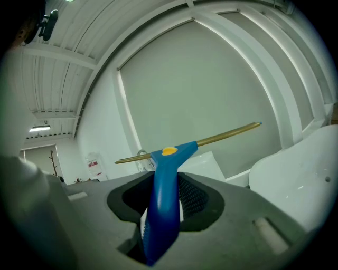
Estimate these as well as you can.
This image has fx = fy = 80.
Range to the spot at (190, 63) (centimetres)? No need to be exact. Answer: 65 centimetres
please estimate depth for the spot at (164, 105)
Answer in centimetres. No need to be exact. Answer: 81 centimetres
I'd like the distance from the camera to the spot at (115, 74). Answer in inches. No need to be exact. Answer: 40 inches
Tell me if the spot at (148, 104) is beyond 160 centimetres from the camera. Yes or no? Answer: no
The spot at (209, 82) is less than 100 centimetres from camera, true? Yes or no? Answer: yes
